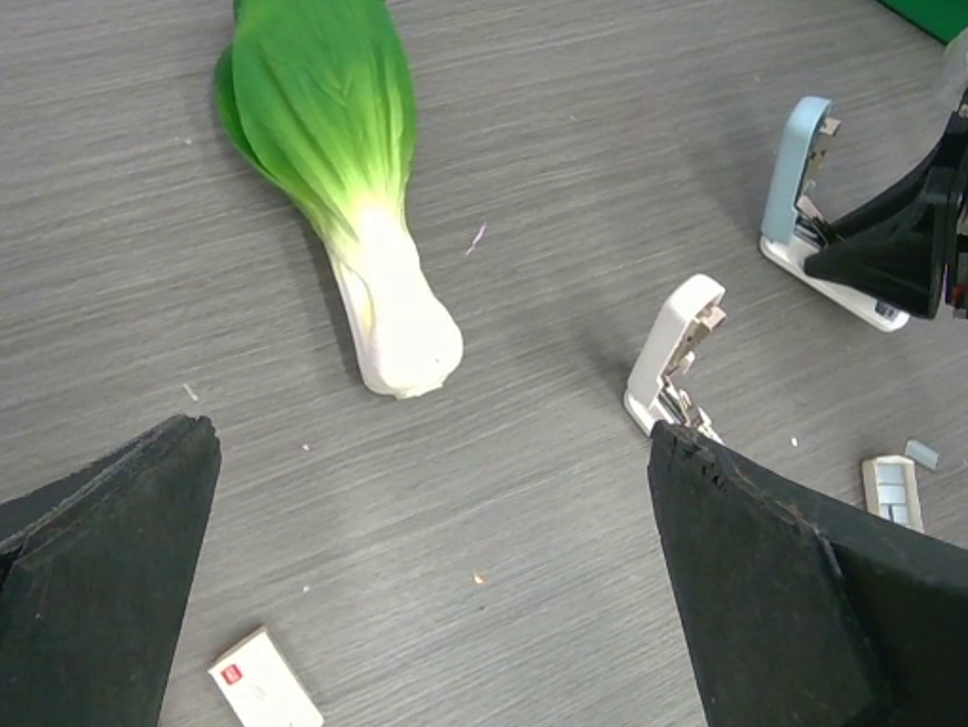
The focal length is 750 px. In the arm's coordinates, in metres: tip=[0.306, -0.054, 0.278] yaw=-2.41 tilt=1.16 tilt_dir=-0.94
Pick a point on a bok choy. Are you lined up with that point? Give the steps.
Bok choy: at (314, 78)
Spot straight below the gripper: (330, 509)
Gap right in the image ≈ -0.021 m
Gap up in the image ≈ 0.210 m
Image right, in the arm's axes = (cos(yaw), sin(yaw)) = (cos(-2.41), sin(-2.41)) = (-0.744, -0.668)
Image up, in the arm's axes = (-sin(yaw), cos(yaw)) = (0.668, -0.744)
Move = gap right · image right + gap up · image up = -0.021 · (-0.744, -0.668) + 0.210 · (0.668, -0.744) = (0.156, -0.142) m
New position = tip + move = (0.306, -0.054) + (0.156, -0.142) = (0.462, -0.196) m
Distance to move = √(0.156² + (-0.142)²) = 0.211 m
Lined up (within 0.02 m)? 0.211 ≥ 0.02, so no
